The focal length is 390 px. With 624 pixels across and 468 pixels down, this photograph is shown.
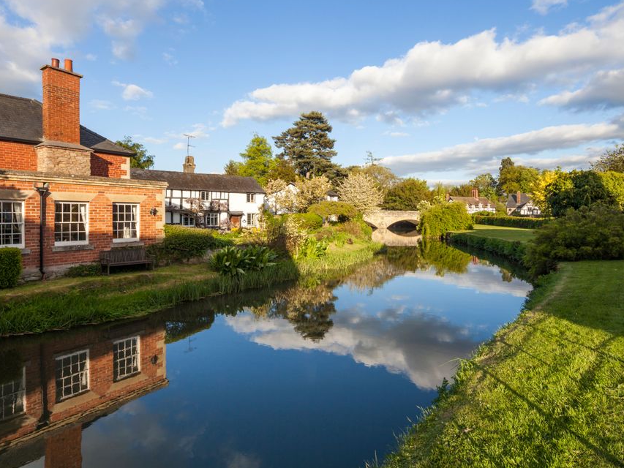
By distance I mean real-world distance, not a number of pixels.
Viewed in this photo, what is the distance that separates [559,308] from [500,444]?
22.7 ft

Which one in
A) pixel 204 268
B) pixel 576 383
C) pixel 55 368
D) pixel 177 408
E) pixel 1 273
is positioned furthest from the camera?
pixel 204 268

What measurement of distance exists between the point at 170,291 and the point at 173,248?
13.9 feet

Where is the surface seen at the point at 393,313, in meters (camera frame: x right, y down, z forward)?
(2.98, 2.92, 14.11)

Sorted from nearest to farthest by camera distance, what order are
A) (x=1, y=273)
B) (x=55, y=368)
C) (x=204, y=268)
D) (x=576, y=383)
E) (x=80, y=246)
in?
(x=576, y=383) < (x=55, y=368) < (x=1, y=273) < (x=80, y=246) < (x=204, y=268)

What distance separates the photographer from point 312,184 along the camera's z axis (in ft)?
157

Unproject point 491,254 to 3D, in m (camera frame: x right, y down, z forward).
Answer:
(14.85, 1.74, 31.68)

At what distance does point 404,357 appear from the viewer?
968 centimetres

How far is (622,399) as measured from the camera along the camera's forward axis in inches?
201

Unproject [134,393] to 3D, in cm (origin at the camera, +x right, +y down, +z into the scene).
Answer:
(-356, 321, 780)

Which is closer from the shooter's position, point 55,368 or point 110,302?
point 55,368

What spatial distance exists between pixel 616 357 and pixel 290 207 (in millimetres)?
42948

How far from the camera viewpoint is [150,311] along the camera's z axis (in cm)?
1326

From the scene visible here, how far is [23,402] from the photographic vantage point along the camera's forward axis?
724 cm

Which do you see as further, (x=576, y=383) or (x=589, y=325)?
(x=589, y=325)

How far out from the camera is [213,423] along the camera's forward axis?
21.9 ft

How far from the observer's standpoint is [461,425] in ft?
16.9

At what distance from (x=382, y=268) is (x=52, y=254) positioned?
723 inches

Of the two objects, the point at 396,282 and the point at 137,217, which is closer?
the point at 137,217

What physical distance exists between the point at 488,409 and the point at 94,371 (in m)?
8.01

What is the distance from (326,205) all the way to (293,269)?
857 inches

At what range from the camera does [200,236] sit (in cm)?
1915

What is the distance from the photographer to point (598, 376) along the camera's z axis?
5845 millimetres
